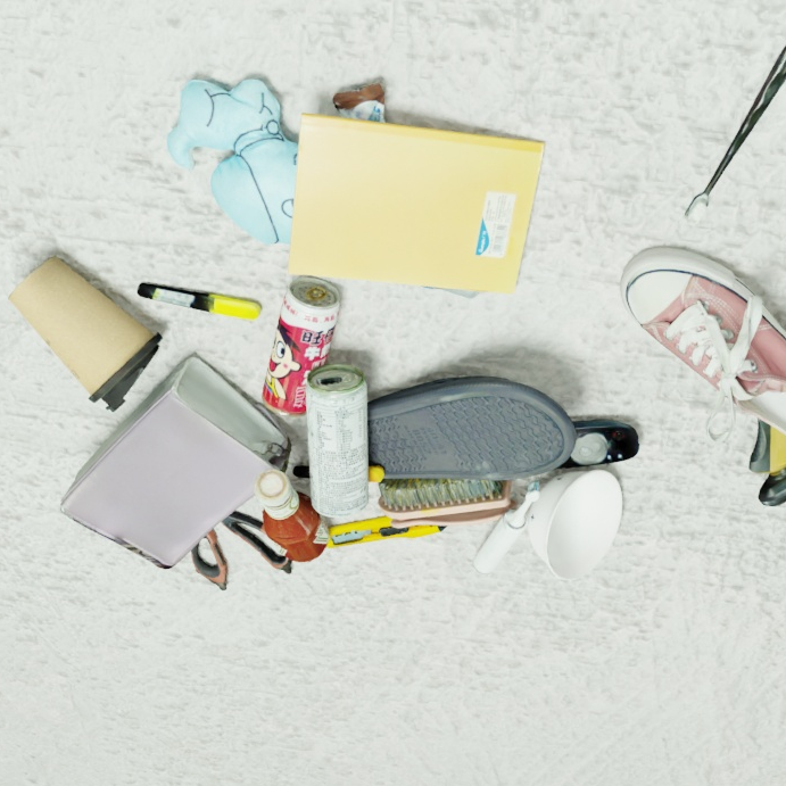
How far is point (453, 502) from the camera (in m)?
1.055
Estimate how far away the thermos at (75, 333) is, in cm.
100.6
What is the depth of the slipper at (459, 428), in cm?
102.3
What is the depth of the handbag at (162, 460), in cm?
107.5
